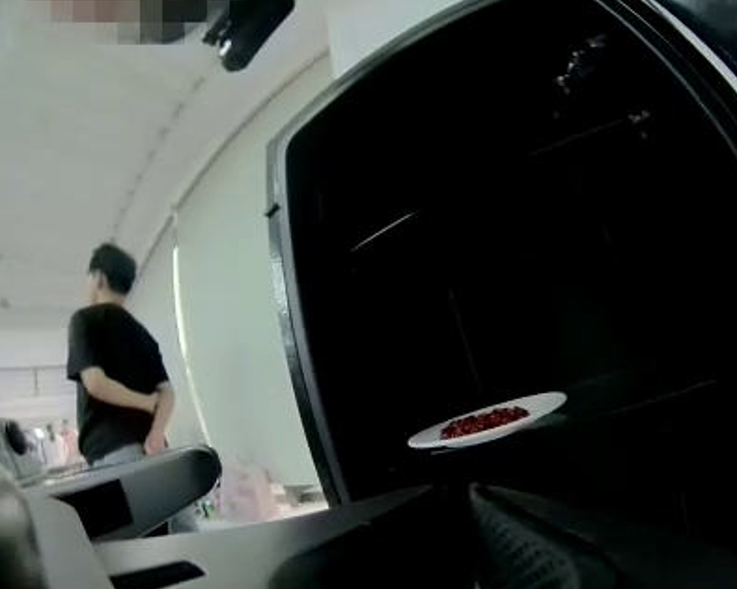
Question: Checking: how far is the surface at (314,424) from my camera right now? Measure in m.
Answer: 0.232m

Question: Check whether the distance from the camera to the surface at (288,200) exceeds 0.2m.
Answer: yes

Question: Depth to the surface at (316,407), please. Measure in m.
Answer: 0.233m

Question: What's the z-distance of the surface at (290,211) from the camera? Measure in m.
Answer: 0.303m

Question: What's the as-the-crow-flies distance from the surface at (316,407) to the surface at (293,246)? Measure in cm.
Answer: 15.2cm

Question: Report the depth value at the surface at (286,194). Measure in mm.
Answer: 311mm

